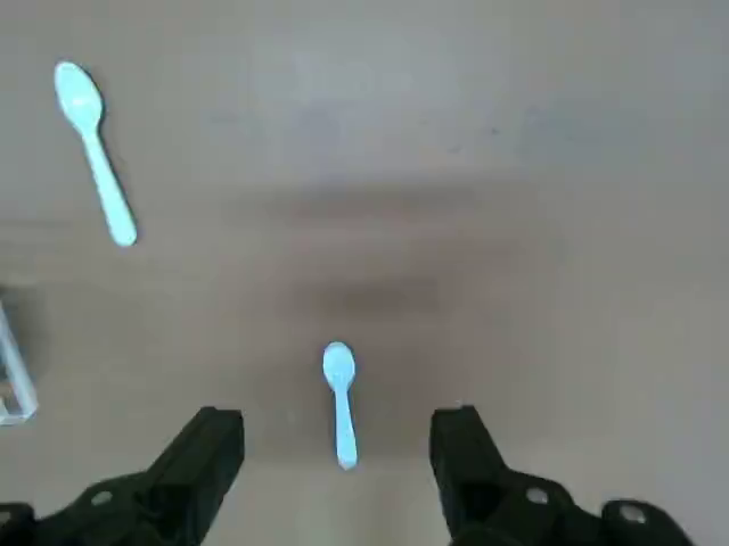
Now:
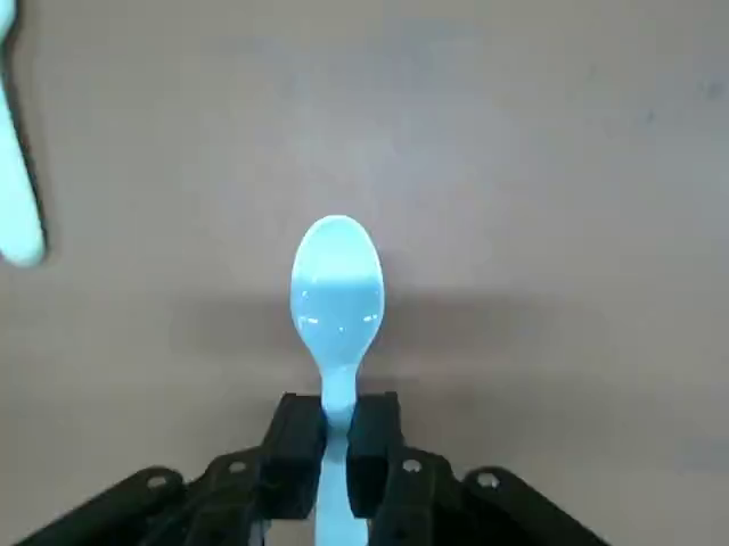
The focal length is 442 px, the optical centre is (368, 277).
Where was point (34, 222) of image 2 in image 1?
[130, 220]
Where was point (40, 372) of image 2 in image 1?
[144, 297]
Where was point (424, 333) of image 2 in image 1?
[343, 266]
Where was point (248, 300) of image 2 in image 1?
[250, 254]
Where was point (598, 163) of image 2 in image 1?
[430, 172]
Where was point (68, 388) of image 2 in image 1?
[160, 305]
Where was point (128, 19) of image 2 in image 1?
[165, 105]
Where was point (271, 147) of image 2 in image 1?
[253, 172]
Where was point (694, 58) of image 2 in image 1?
[479, 112]
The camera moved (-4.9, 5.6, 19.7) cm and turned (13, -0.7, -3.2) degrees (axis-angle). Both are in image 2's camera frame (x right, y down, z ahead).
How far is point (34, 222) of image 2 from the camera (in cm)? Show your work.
Match in image 1: (130, 220)
Lens distortion: small
Corrected for the turn = (130, 220) rotated by (-13, 0.7, 3.2) degrees = (139, 308)
Shift in x = 139 - 34 = 105 px
Pixels from centre = 139 - 368 = -229 px
Depth = (focal length * move right - pixels from centre * move ahead) / shift = (442 * (-4.9) - (-229) * 19.7) / 105 = (-2165.8 - (-4511.3)) / 105 = 2345.5 / 105 = 22.3 cm
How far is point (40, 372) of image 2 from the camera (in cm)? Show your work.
Match in image 1: (144, 297)
Lens distortion: small
Corrected for the turn = (144, 297) rotated by (-13, 0.7, 3.2) degrees = (140, 387)
Shift in x = 140 - 40 = 100 px
Pixels from centre = 140 - 368 = -228 px
Depth = (focal length * move right - pixels from centre * move ahead) / shift = (442 * (-4.9) - (-228) * 19.7) / 100 = (-2165.8 - (-4491.6)) / 100 = 2325.8 / 100 = 23.3 cm
